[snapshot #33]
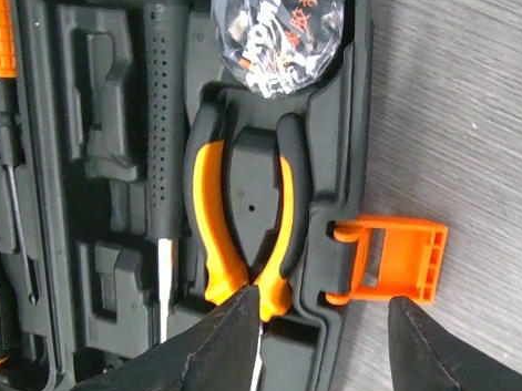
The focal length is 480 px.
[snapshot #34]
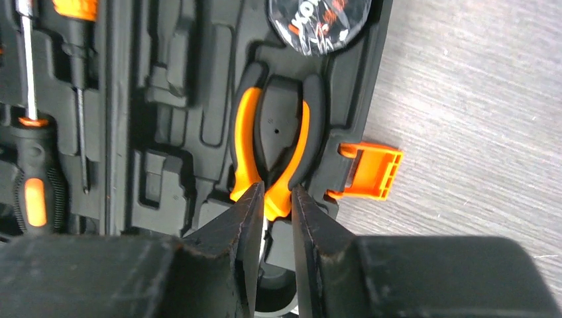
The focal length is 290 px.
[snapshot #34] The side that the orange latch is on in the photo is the right.
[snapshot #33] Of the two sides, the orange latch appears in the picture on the right.
